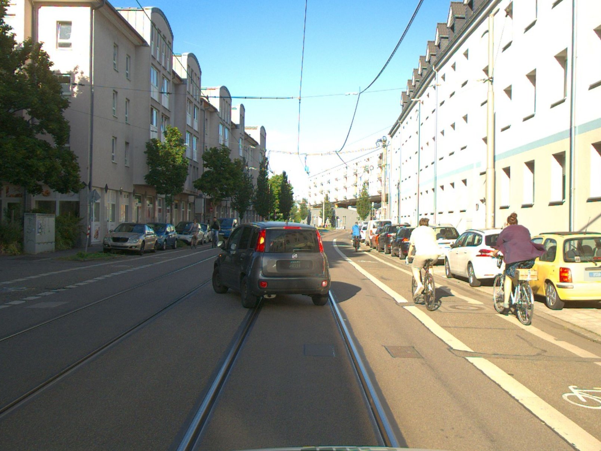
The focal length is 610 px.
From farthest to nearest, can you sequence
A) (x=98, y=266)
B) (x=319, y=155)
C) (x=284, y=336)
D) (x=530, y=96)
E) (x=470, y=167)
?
1. (x=319, y=155)
2. (x=470, y=167)
3. (x=530, y=96)
4. (x=98, y=266)
5. (x=284, y=336)

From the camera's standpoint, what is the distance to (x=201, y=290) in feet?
45.6

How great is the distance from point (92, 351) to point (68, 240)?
2478 cm

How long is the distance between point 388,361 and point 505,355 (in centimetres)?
171

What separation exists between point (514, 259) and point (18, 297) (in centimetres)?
953

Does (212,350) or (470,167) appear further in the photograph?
(470,167)

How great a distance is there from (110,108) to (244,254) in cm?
2790

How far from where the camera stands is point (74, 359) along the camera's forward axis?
684 centimetres

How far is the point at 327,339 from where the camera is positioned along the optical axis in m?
8.10

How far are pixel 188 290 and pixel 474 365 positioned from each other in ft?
26.9

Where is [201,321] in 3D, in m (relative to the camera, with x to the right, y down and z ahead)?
(-1.54, 1.43, 9.53)

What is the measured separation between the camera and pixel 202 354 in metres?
7.13

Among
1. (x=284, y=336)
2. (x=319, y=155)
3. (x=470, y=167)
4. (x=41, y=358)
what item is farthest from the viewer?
(x=319, y=155)

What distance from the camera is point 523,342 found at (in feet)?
27.9

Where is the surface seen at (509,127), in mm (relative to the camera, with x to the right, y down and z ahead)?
(8304, -3722, 23865)

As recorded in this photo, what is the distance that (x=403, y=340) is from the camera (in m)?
8.26

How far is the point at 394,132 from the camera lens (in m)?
62.3

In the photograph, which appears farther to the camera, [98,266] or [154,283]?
[98,266]

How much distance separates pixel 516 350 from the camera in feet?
25.7

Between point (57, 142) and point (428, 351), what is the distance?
2462 cm

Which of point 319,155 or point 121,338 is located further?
point 319,155

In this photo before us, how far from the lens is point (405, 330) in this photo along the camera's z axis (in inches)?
359

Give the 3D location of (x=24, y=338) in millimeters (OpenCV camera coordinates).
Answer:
(-3638, 1414, 8121)
